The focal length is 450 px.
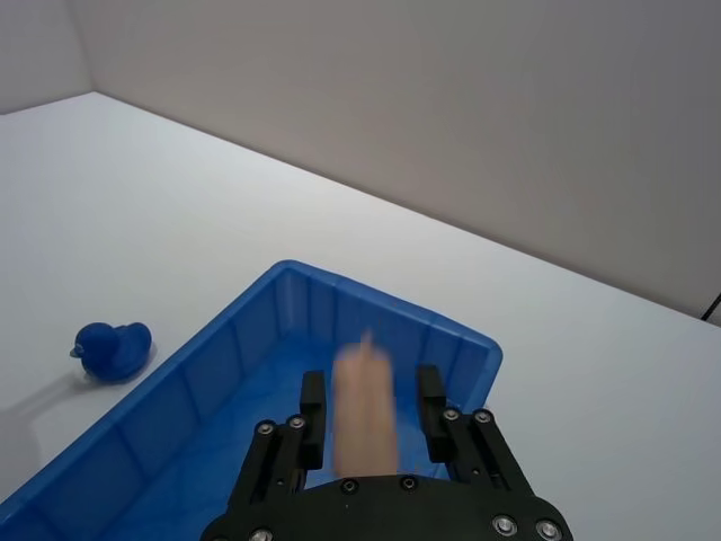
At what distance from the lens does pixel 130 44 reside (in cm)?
66.5

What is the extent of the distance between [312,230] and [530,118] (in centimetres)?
24.6

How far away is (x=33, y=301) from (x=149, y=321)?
4.34 inches

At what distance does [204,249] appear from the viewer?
458 mm

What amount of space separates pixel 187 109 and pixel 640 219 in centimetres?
61.6

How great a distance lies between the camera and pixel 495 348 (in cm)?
28.6

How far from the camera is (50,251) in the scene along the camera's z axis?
0.441 metres

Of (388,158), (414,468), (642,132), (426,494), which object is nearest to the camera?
(426,494)

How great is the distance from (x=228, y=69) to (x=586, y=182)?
0.462 m

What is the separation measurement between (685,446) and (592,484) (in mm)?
85

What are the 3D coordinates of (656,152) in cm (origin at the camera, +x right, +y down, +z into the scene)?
(25.3, -10.0, 37.3)

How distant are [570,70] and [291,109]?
329 millimetres

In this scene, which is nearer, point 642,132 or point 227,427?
point 227,427

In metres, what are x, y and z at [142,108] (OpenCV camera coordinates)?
(-0.355, -0.267, 0.724)

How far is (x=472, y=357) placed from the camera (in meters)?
0.296

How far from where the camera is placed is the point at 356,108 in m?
0.511

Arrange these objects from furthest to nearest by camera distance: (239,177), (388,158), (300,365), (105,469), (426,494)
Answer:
(239,177), (388,158), (300,365), (105,469), (426,494)

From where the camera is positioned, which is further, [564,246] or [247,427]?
[564,246]

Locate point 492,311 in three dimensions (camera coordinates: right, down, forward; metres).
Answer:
(0.125, 0.038, 0.412)

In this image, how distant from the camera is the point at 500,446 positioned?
0.136 meters

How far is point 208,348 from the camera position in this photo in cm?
28.3

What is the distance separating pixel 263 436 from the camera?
0.142m

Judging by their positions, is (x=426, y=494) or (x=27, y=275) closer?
(x=426, y=494)
